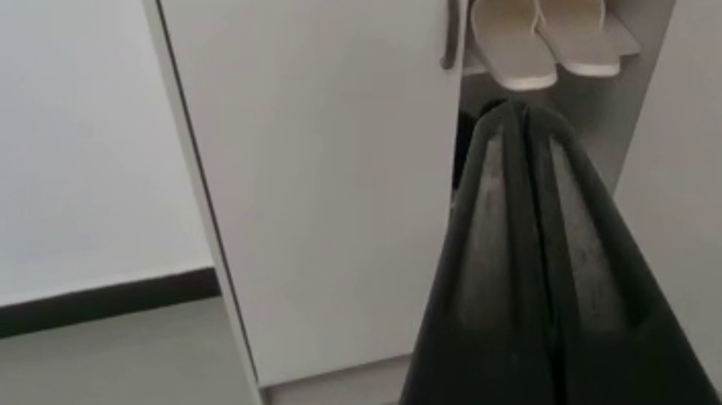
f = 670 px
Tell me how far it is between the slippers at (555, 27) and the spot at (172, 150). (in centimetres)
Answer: Just about 47.4 centimetres.
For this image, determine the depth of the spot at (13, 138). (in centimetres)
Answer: About 80.3 centimetres.
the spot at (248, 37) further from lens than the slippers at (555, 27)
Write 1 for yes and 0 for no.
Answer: 0
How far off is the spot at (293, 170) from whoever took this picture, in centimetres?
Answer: 56.3 centimetres or so.
